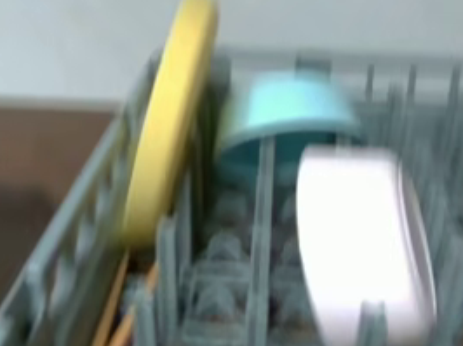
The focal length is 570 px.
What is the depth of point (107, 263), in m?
0.36
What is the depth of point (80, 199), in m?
0.32
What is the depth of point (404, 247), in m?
0.27
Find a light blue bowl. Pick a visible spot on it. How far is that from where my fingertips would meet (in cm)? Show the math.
Where the fingertips would meet: pixel (214, 331), depth: about 9.5 cm
Light blue bowl: pixel (293, 106), depth: about 38.9 cm
Ahead = object depth - fingertip depth = 38.9 - 9.5 = 29.4 cm
Right of the fingertips: about 5.3 cm
Down from the fingertips: about -4.7 cm
Straight-line distance = sqrt(ahead^2 + right^2 + down^2) = sqrt(29.4^2 + 5.3^2 + (-4.7)^2) = 30.2 cm
